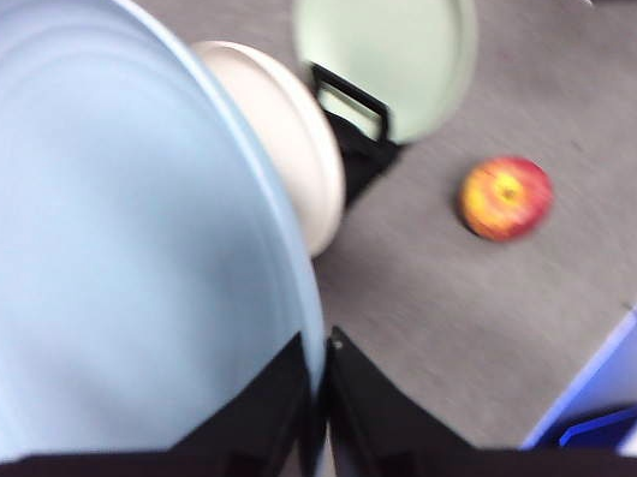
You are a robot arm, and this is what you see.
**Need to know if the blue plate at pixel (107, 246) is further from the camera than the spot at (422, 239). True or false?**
False.

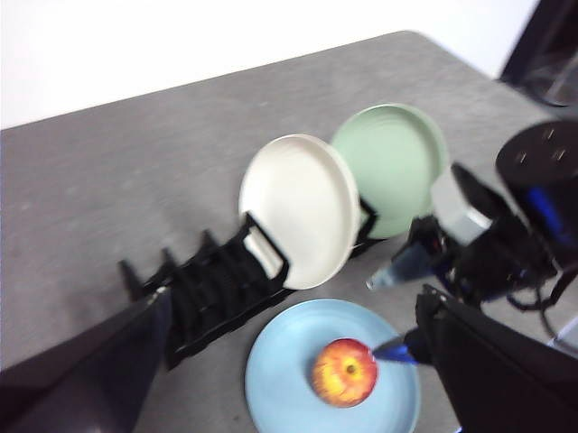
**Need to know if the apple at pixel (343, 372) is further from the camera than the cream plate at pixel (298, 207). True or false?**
False.

